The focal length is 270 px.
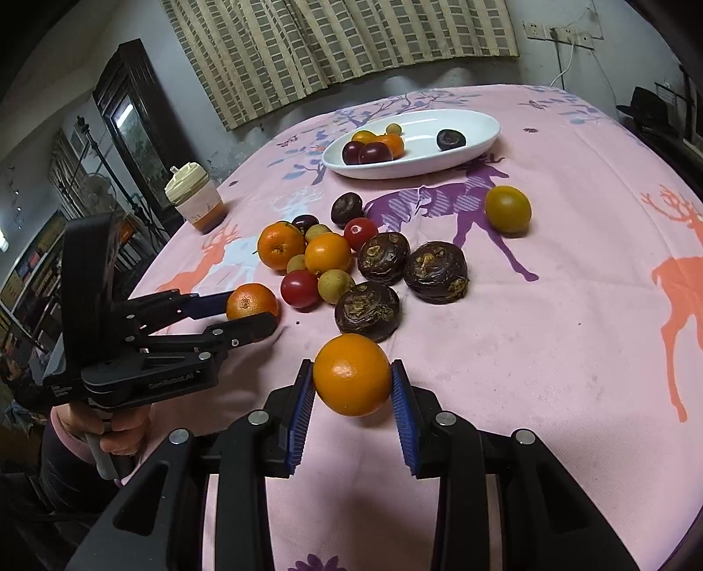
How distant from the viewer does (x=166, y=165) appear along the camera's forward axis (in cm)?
121.4

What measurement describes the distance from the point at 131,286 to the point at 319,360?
3.27 meters

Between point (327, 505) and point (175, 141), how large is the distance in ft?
6.07

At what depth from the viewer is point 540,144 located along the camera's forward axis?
255mm

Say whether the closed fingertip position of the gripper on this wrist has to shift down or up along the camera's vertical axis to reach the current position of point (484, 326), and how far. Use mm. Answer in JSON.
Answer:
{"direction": "up", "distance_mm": 21}

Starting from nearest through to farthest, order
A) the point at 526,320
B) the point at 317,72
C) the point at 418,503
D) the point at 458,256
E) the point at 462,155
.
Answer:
1. the point at 418,503
2. the point at 526,320
3. the point at 458,256
4. the point at 462,155
5. the point at 317,72

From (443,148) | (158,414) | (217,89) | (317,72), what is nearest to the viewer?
(158,414)

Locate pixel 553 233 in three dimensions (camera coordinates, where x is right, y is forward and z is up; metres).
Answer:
(0.159, 0.168, 0.052)

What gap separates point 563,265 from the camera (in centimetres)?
14.8

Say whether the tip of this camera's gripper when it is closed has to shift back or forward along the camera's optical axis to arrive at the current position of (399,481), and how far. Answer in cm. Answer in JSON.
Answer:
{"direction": "back", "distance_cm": 2.1}

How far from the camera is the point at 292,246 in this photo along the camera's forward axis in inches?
9.24

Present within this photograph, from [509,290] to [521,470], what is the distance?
5.15 inches

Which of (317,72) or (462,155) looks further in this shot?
(317,72)

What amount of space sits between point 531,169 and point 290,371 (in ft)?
1.03

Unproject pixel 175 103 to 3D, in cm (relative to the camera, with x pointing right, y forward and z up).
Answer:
(-109.3, 105.3, 120.2)

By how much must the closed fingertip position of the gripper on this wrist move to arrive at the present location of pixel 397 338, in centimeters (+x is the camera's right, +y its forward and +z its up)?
(2.6, 3.5, 1.2)

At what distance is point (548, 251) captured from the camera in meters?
0.16

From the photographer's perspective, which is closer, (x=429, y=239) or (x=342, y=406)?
(x=342, y=406)

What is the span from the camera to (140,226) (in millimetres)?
1854

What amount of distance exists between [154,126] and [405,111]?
1502mm

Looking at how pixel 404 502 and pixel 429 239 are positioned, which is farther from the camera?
pixel 429 239

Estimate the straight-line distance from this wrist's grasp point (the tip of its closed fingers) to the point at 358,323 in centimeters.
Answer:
4.0

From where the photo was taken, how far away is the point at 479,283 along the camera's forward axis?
0.552ft

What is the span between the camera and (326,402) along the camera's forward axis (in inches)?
4.51

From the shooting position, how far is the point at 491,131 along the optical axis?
0.27 metres

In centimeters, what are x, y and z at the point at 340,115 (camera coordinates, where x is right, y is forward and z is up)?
(-3.6, 62.2, 50.6)

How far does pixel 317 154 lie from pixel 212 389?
0.46m
